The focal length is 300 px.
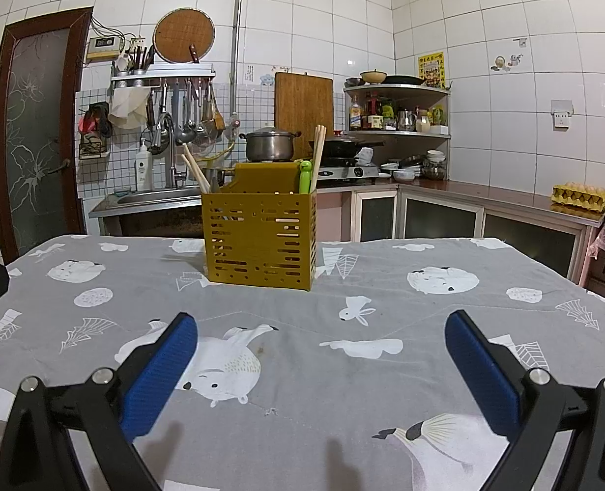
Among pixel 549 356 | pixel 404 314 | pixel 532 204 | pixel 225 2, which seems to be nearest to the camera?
pixel 549 356

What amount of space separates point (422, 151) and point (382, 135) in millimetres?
363

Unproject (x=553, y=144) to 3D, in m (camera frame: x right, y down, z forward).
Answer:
(1.388, -0.535, 1.177)

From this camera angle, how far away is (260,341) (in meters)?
0.289

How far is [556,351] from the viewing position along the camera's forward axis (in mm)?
213

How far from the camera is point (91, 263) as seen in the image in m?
0.455

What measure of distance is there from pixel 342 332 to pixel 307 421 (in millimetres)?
124

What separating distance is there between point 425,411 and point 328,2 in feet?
7.827

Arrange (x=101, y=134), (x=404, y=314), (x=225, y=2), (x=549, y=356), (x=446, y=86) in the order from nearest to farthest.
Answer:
(x=549, y=356), (x=404, y=314), (x=101, y=134), (x=225, y=2), (x=446, y=86)

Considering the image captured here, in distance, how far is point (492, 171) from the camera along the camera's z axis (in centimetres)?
158.5

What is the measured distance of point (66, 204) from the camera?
1.300 metres

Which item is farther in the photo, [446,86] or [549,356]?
[446,86]

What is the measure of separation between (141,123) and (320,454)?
5.247 ft

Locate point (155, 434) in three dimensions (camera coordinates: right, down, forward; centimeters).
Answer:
(-10.6, 13.7, 16.7)

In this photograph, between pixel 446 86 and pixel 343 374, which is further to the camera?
pixel 446 86

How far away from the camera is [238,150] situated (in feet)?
5.533

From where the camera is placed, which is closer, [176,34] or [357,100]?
[176,34]

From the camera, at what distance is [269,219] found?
1.270 feet

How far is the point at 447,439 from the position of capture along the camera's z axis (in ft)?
0.525

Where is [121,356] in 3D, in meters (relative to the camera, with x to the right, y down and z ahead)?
(-0.178, 0.111, 0.245)

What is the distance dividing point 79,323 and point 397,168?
2058 mm

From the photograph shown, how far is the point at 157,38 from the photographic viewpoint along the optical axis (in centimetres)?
125.1

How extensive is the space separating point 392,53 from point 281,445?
2.631 m
